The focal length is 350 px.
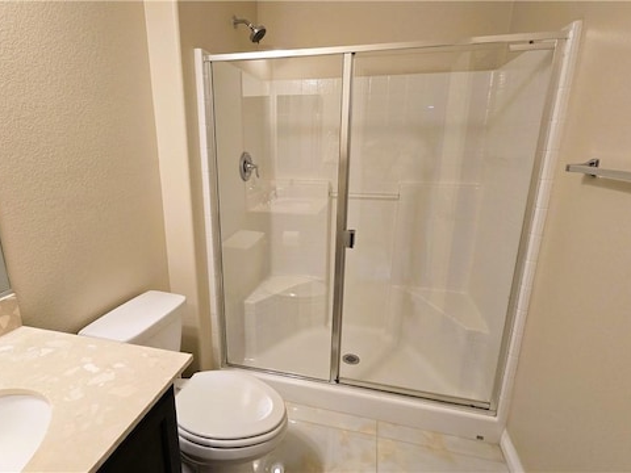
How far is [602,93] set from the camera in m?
1.15

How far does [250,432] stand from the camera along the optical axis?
1169 millimetres

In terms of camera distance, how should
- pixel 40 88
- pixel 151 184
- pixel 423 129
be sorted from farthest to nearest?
pixel 423 129 > pixel 151 184 > pixel 40 88

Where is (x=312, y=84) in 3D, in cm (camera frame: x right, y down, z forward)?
(-3, -95, 220)

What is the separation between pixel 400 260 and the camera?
2.36 m

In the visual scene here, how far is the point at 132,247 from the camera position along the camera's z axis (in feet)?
4.78

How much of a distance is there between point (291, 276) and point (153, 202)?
1.11m

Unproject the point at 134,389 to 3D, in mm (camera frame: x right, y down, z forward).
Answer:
(-410, 347, 765)

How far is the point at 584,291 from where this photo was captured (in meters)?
1.18

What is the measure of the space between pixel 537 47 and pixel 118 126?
65.8 inches

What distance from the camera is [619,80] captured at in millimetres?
1071

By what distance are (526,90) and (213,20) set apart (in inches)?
60.1

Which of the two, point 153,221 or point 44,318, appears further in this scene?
point 153,221

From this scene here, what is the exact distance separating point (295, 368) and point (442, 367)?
2.71 feet

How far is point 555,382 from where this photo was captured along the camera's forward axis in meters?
1.34

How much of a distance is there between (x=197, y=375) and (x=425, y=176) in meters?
1.73

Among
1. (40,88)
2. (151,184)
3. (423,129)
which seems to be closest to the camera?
(40,88)

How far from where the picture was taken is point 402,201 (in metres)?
2.30

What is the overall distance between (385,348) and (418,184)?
1.05m

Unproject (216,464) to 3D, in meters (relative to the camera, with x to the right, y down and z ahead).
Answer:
(-0.34, 0.77, 1.17)

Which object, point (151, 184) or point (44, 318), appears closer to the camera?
point (44, 318)

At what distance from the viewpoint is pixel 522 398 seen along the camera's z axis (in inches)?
63.2

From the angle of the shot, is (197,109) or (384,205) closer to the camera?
(197,109)
